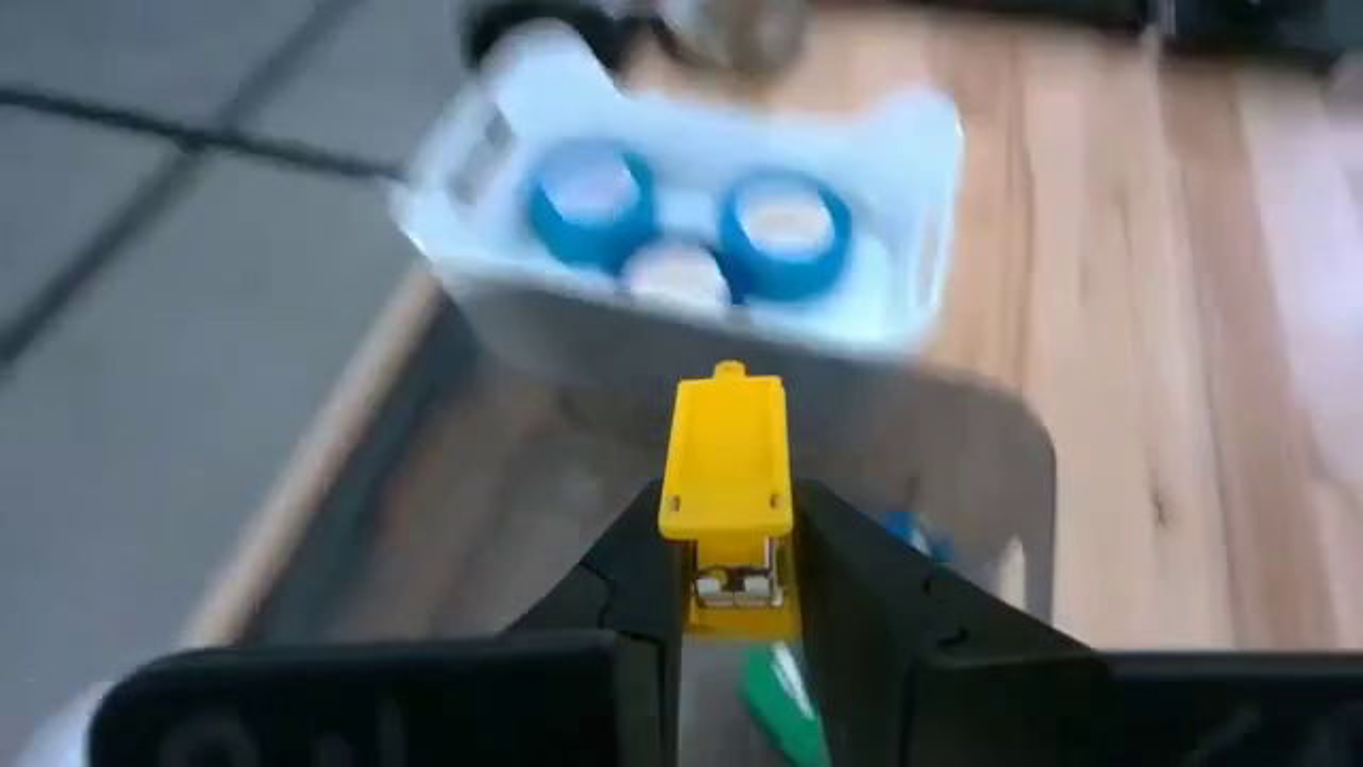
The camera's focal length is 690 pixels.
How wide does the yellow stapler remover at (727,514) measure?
0.6 in
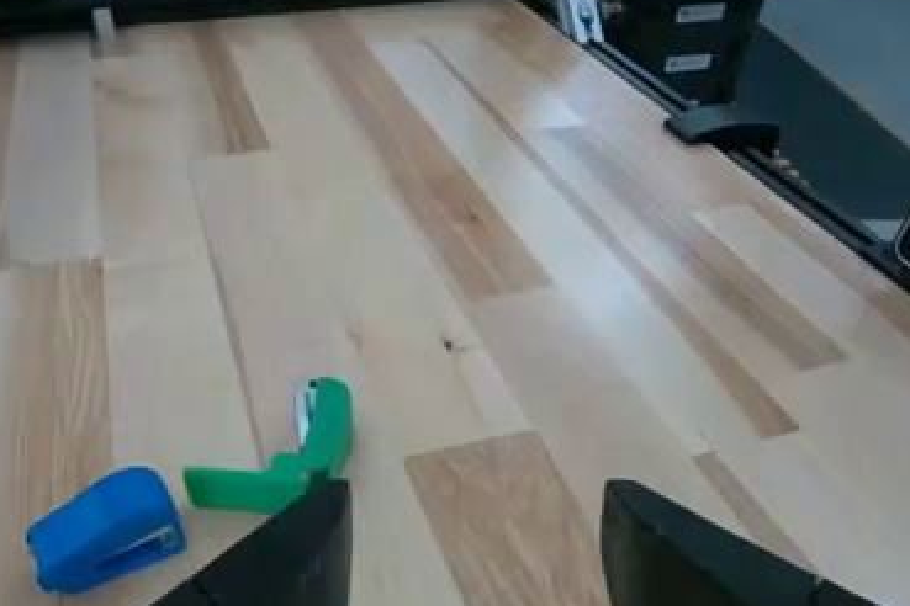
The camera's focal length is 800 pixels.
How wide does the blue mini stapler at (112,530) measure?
0.9 in
